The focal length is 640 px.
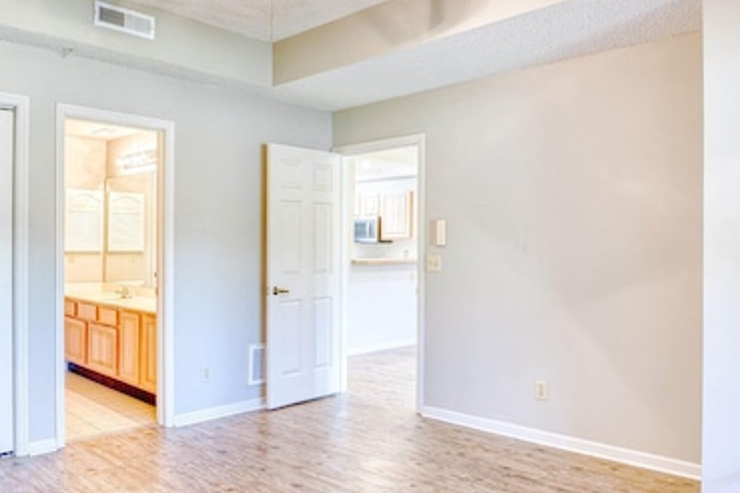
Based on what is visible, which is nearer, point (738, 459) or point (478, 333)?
point (738, 459)

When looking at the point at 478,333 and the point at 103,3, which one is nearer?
the point at 103,3

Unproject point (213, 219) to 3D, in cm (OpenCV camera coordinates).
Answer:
(-114, -20, 450)

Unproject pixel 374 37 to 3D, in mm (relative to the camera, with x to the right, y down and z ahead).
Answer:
(7, -1267, 3917)

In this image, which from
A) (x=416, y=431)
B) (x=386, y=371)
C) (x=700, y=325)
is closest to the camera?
(x=700, y=325)

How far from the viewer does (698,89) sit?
3.71 metres

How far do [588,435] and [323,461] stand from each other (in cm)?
162

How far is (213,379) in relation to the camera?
452 centimetres

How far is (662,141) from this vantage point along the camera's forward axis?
12.6 feet

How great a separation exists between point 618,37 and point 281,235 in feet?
8.33

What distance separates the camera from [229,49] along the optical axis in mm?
4256

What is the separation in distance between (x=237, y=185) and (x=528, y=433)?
261 centimetres

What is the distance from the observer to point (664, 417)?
3.85 meters

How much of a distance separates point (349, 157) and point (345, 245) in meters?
0.76

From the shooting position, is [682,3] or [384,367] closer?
[682,3]

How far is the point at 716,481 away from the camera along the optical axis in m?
3.10

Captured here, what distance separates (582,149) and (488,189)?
2.15 feet

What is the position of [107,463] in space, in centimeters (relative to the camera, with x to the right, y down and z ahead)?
(-150, 124, 346)

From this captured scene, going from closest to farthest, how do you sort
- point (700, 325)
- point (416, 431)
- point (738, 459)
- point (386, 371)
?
point (738, 459)
point (700, 325)
point (416, 431)
point (386, 371)

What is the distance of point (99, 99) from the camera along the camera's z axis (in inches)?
150

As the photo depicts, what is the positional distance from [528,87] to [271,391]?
9.19 ft

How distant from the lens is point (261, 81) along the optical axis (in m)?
4.49

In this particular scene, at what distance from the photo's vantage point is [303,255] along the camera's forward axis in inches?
199
